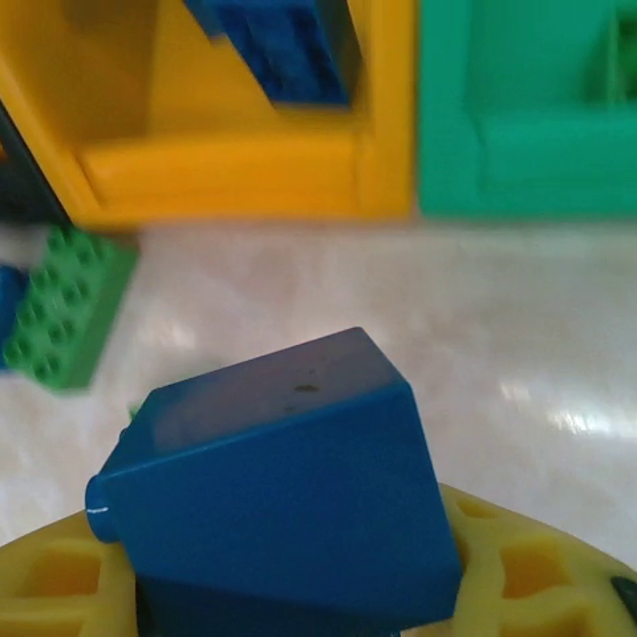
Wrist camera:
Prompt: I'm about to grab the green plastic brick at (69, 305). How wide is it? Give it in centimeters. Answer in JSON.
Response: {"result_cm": 3.6}

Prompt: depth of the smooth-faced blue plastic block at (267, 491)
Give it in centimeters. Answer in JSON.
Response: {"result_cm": 6.3}

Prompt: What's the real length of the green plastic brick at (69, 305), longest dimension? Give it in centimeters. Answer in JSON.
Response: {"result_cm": 6.1}

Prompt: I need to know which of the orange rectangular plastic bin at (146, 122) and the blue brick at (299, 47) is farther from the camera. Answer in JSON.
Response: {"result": "orange rectangular plastic bin"}

